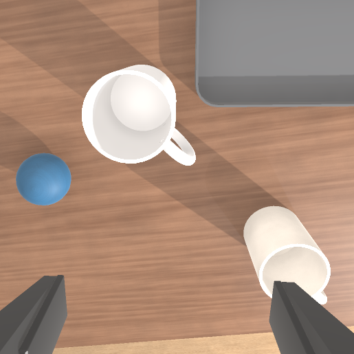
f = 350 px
What lateral offset do the fingertips have to make up to be aligned with the mug located at (x=134, y=116), in cm? Use signs: + is right.
=> -3.9
Side offset from my fingertips to the ball, in cm? Use signs: + is right.
=> -12.7
Sideways distance, fingertips to the tray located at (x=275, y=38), in cm? Positive means right.
=> 10.4
Which way, up or down in the wrist camera picture, should the jaws move so they point straight at the mug located at (x=134, y=116)?
=> up
